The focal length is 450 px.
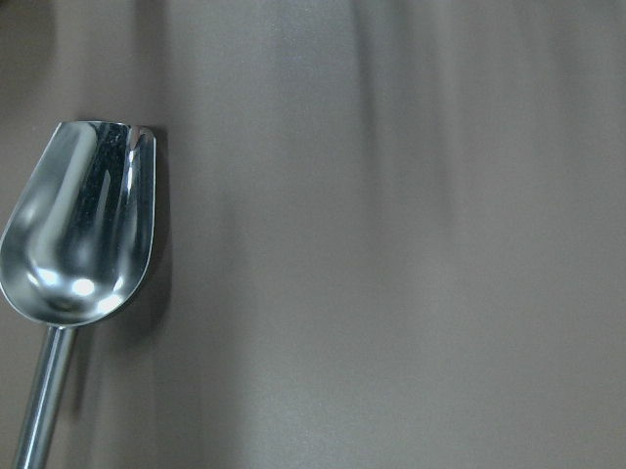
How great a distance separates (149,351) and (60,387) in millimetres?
63

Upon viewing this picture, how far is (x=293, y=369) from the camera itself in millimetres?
304

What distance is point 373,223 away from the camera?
313mm

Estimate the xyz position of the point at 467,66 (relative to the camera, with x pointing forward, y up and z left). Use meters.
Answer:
(0.321, 0.118, -0.109)

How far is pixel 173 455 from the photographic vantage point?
0.299 meters

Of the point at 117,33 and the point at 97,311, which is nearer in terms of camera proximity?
the point at 97,311

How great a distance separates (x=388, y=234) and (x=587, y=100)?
16.9 cm

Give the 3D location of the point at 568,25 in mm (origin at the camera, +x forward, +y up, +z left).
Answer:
(323, 149, -182)

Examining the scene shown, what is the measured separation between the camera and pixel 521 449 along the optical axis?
0.954ft

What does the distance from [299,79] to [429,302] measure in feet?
0.595

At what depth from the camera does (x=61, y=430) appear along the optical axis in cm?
30.3

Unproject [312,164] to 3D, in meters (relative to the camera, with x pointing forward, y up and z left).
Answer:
(0.319, 0.048, 0.001)

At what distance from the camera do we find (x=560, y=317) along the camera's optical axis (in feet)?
0.985

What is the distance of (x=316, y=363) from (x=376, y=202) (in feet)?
0.385

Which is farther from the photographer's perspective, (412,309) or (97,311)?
(412,309)

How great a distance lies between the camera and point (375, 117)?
0.319 metres

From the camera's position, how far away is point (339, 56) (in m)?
0.326

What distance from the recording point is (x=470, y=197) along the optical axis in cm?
31.2

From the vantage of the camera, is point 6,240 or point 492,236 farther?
point 492,236

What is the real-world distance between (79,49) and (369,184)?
9.36 inches

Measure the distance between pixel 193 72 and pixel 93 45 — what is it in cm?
8.0
